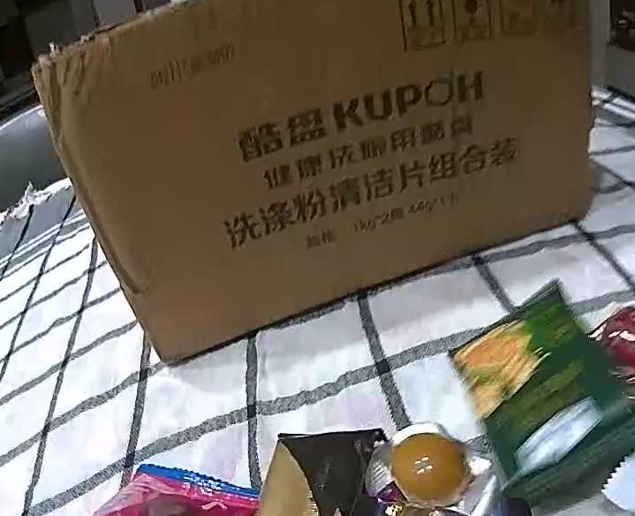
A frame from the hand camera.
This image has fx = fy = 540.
farther of the surface at (x=429, y=219) and the surface at (x=361, y=52): the surface at (x=429, y=219)
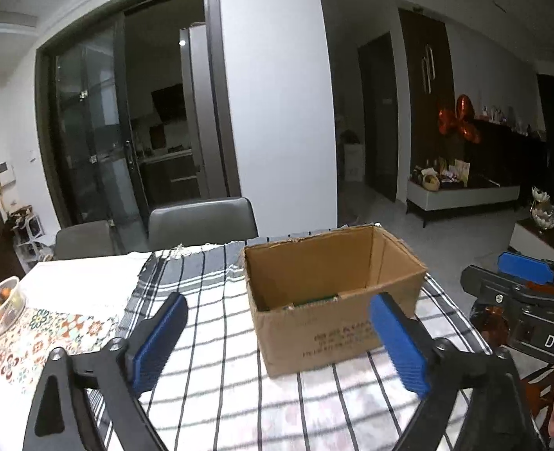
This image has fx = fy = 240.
farther of the surface at (x=165, y=214) and the checked cloth @ (x=212, y=314): the surface at (x=165, y=214)
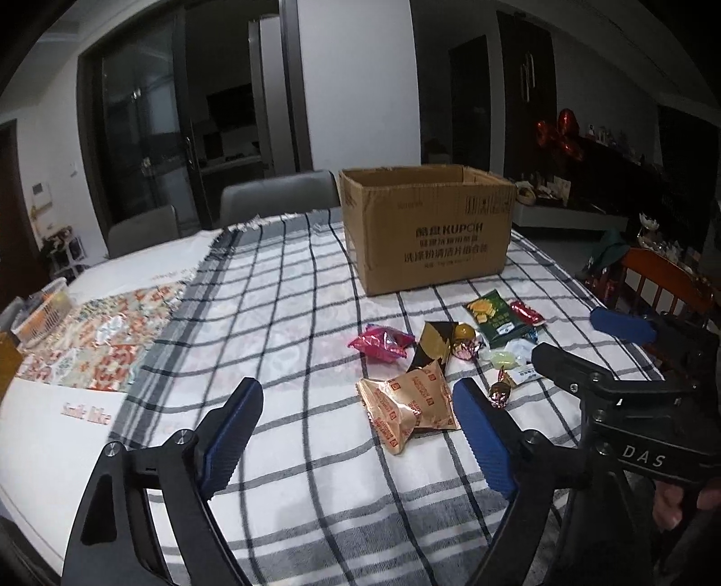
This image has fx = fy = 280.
farther of the pink packet @ (x=381, y=343) and the open cardboard box @ (x=428, y=226): the open cardboard box
